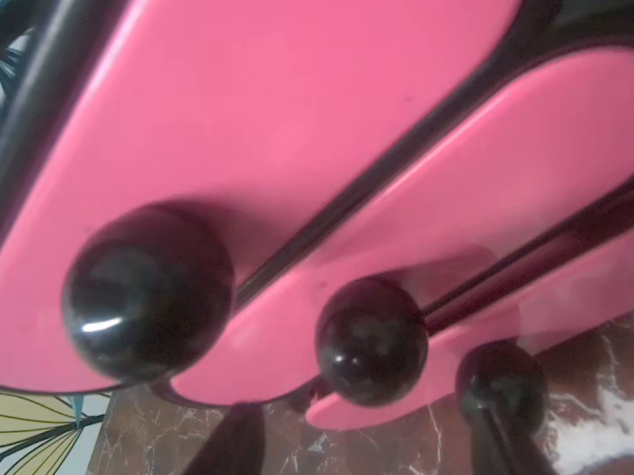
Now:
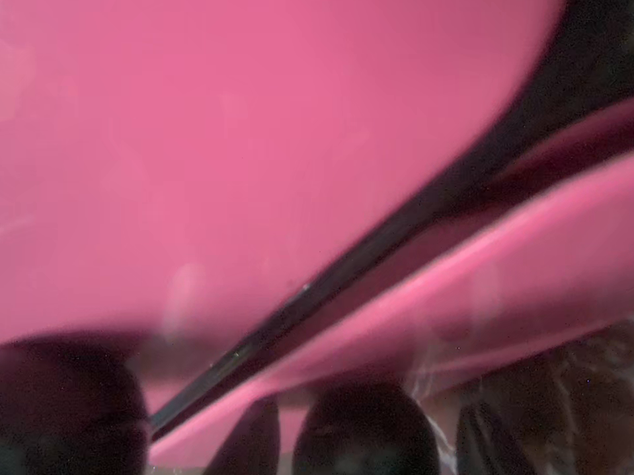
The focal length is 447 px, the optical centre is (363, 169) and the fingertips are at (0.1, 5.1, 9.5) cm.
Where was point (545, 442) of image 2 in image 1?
[596, 372]
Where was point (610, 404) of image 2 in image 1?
out of view
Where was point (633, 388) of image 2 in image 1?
out of view
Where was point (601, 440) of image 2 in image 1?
[632, 366]
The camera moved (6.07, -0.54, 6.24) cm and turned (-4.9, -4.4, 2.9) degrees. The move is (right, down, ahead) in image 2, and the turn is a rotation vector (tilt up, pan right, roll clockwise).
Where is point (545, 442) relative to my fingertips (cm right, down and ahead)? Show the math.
Match in image 1: (596, 372)
Lens distortion: small
Without the rotation = (596, 372) rotated by (4.9, 4.4, -2.9) degrees = (642, 323)
Shift in y = 323 - 442 = -119 px
Pixels from centre = 323 - 169 = 154 px
Depth = (focal length * move down - pixels from centre * move ahead) / shift = (447 * (-0.54) - 154 * 6.24) / (-119) = (-241.38 - 960.96) / (-119) = -1202.34 / (-119) = 10.1 cm
Right of the camera ≈ 4.1 cm
Down from the camera ≈ 5.8 cm
From the fingertips = (right, down, depth) - fingertips = (4.1, 5.8, 10.1) - (0.1, 5.1, 9.5) = (4.0, 0.7, 0.6) cm
Would the fingertips close on that exact spot? maybe
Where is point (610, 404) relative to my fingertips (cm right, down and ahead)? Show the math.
Match in image 1: out of view, so can't triangulate
Depth by eye ≈ 9.0 cm
Right of the camera ≈ 5.0 cm
Down from the camera ≈ 4.5 cm
From the fingertips = (right, down, depth) - fingertips = (5.0, 4.5, 9.0) - (0.1, 5.1, 9.5) = (4.9, -0.6, -0.5) cm
Would the fingertips close on that exact spot? maybe
